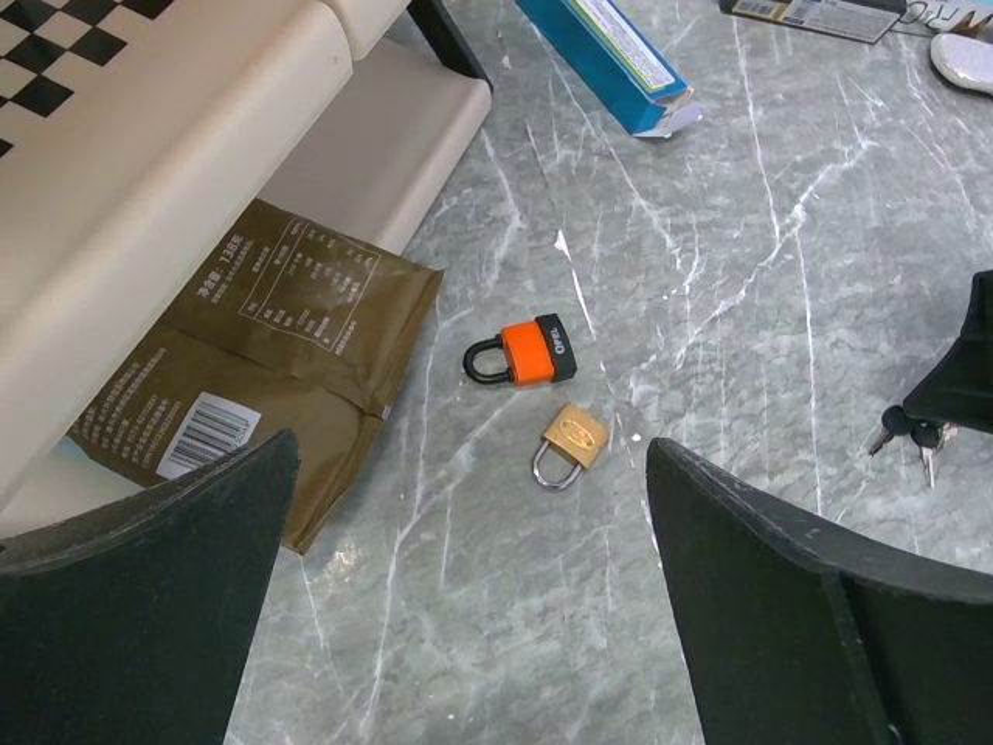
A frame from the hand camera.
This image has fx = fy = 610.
Depth comparison of the orange padlock located at 536,348 and the brown packet: the farther is the orange padlock.
Depth comparison of the key located at 897,426 and the brass padlock located at 577,435: the farther is the key.
Side to side, the width of the orange padlock located at 536,348 is about 42 mm.
End to end, the brass padlock located at 577,435 spans about 57 mm.
The physical width of the brass padlock located at 577,435 comes out to 36 mm.
In real life, the orange padlock located at 536,348 is about 72 mm long.
